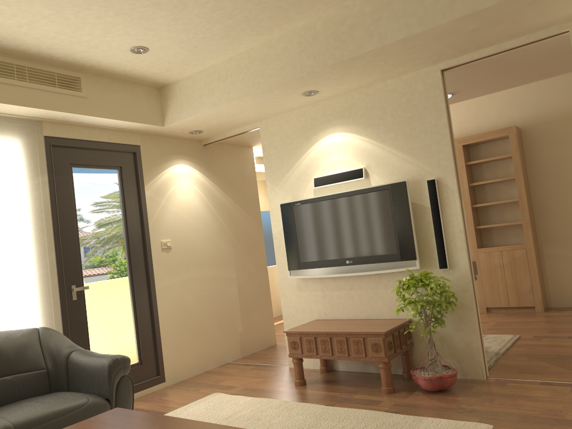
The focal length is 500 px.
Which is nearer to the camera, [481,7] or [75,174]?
[481,7]

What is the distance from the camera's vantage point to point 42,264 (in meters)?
4.13

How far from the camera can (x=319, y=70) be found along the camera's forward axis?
3.91 metres

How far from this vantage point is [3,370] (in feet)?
11.1

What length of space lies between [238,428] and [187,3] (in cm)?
273

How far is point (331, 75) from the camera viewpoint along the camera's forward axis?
13.4 ft

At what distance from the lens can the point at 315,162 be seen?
487cm

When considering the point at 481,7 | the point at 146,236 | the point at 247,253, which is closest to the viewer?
the point at 481,7

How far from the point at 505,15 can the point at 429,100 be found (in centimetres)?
97

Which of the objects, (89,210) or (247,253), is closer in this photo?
(89,210)

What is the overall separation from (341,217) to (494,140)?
11.3 ft

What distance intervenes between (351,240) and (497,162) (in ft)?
11.5

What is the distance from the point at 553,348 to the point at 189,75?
14.1 ft

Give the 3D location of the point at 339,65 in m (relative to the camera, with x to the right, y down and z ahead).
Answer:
(0.42, -1.16, 3.86)

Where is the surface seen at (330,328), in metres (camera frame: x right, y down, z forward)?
(0.39, 1.00, 4.32)

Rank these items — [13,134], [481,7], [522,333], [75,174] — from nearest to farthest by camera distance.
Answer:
[481,7] → [13,134] → [75,174] → [522,333]

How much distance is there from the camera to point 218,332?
5636 millimetres

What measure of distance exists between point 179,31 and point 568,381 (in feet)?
13.0

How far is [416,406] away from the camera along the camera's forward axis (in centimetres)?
357

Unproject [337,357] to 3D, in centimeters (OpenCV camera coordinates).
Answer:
(43, 120, 417)

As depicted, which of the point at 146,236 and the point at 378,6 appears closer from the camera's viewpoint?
the point at 378,6

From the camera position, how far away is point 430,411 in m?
3.43

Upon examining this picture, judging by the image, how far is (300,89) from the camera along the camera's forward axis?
433 centimetres
